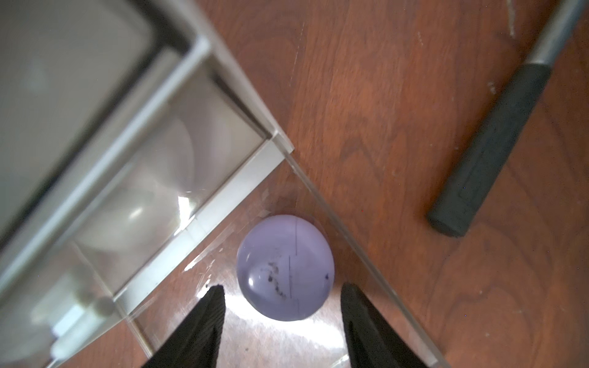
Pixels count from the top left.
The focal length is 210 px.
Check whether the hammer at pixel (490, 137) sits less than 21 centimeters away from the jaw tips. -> yep
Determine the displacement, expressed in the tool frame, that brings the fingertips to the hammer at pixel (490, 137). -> 9.8 centimeters to the right, 6.1 centimeters up, 3.6 centimeters forward
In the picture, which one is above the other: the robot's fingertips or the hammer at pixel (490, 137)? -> the hammer at pixel (490, 137)
